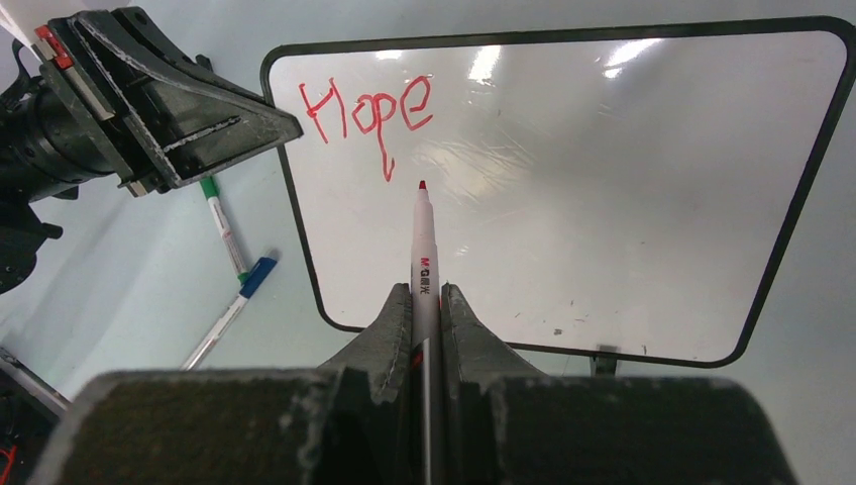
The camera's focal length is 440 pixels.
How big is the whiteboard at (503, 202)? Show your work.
Actual span ≈ 28.8 cm
Endpoints: (295, 211), (806, 191)
Apparent span = sqrt((806 - 295)^2 + (211 - 191)^2) = 511 px
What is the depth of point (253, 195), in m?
0.432
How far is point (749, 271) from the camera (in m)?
0.227
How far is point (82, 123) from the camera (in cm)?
23.5
